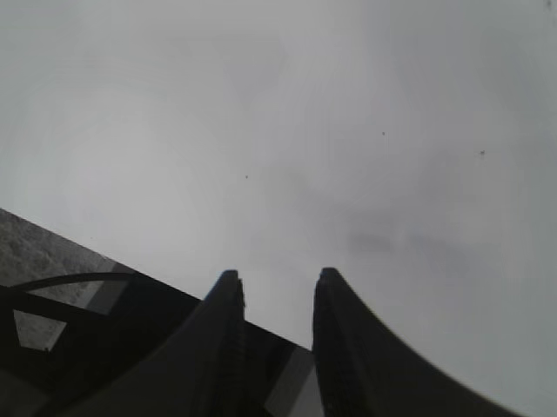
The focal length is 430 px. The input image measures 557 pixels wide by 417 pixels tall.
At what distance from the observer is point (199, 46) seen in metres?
0.190

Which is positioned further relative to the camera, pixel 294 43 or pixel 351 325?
pixel 294 43

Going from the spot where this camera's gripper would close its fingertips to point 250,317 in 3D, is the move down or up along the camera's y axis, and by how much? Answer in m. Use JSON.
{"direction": "down", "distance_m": 0.045}

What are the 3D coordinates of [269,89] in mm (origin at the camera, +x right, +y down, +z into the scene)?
(-5, -45, 187)

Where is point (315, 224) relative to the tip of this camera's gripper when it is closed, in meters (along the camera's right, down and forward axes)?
(0.018, -0.010, 0.084)

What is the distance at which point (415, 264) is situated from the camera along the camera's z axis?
0.197 m

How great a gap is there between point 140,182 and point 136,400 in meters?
0.177

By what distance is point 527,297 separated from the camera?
0.612 ft

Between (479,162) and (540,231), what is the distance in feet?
0.125

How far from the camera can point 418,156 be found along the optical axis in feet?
0.585

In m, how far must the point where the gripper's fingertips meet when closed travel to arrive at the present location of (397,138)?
0.090

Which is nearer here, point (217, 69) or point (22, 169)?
point (217, 69)

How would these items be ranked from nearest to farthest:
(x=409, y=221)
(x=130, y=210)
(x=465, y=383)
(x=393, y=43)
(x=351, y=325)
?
(x=351, y=325) → (x=393, y=43) → (x=409, y=221) → (x=465, y=383) → (x=130, y=210)

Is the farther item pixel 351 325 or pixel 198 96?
pixel 198 96

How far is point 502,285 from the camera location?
0.188 m

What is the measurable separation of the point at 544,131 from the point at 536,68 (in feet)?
0.078

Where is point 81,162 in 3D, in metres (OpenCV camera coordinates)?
(-0.109, -0.016, 0.236)

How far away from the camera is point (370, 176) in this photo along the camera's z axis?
18.8 cm

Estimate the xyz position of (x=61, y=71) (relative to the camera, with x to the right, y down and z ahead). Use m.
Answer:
(-0.111, -0.061, 0.218)

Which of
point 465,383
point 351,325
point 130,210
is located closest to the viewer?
point 351,325

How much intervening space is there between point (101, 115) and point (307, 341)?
0.531 ft

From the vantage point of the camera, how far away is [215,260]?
0.232 m

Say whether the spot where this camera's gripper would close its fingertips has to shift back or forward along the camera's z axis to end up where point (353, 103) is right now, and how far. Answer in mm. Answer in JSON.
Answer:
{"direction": "forward", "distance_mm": 57}

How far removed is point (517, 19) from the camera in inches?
5.92

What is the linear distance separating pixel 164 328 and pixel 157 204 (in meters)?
0.285

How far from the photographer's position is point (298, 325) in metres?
0.231

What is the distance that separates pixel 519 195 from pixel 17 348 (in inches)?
19.23
